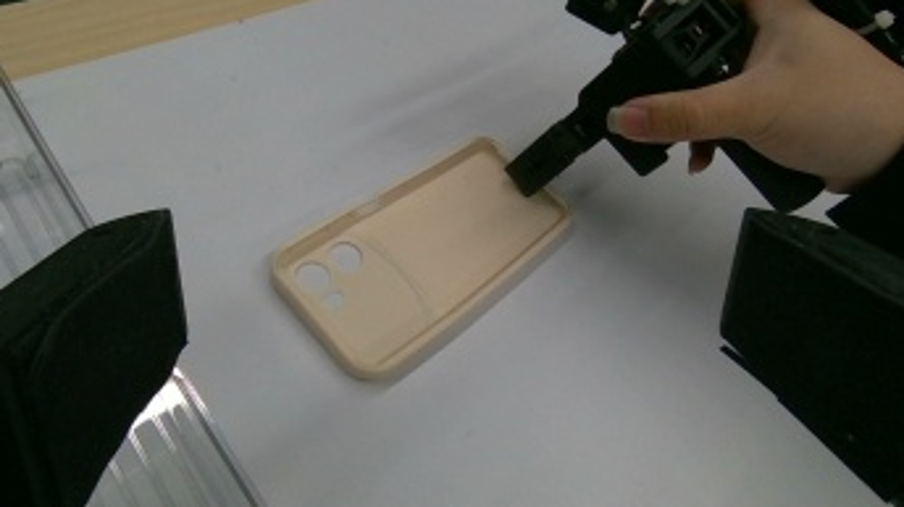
Estimate the beige phone case at (400,269)'s real width, not how big it looks in the image. Reply in plain English.
Best guess: 8.4 cm.

The beige phone case at (400,269) — depth? Reply in plain English.
Approximately 29.8 cm.

